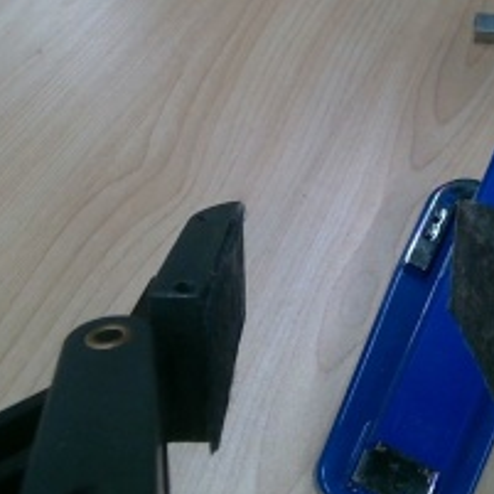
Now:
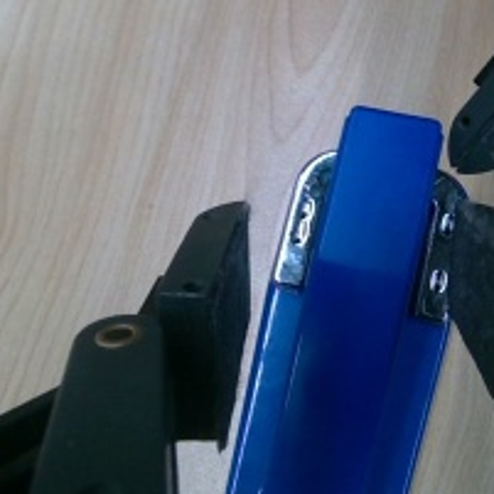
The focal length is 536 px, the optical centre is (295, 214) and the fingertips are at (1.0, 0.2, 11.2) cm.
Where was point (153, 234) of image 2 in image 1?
[303, 215]
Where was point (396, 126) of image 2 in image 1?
out of view
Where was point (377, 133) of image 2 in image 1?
out of view
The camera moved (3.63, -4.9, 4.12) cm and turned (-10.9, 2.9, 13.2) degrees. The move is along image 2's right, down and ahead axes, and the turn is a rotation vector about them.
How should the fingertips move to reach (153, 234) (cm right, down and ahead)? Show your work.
Match in image 1: (303, 215)
Lens distortion: small
With the camera's turn undone = (303, 215) rotated by (10.9, -2.9, -13.2) degrees = (264, 114)
Shift in y = 114 - 234 = -120 px
Pixels from centre = 114 - 214 = -100 px
Depth = (focal length · move down - pixels from centre · move ahead) / shift = (536 · (-4.9) - (-100) · 4.12) / (-120) = (-2626.4 - (-412)) / (-120) = -2214.4 / (-120) = 18.5 cm
Right of the camera = (x - centre x) · depth / focal length = (153 - 295) · 18.5 / 536 = -4.9 cm
Down from the camera = (y - centre y) · depth / focal length = (234 - 214) · 18.5 / 536 = 0.7 cm
From the fingertips = (right, down, depth) - fingertips = (-4.9, 0.7, 18.5) - (1.0, 0.2, 11.2) = (-5.9, 0.5, 7.3) cm
Between the fingers? no
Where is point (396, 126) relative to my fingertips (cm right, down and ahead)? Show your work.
Match in image 1: out of view, so can't triangulate
Depth by eye ≈ 12.8 cm
Right of the camera = (x - centre x) · depth / focal length = (396 - 295) · 12.8 / 536 = 2.4 cm
Down from the camera = (y - centre y) · depth / focal length = (126 - 214) · 12.8 / 536 = -2.1 cm
From the fingertips = (right, down, depth) - fingertips = (2.4, -2.1, 12.8) - (1.0, 0.2, 11.2) = (1.4, -2.3, 1.6) cm
Between the fingers? no
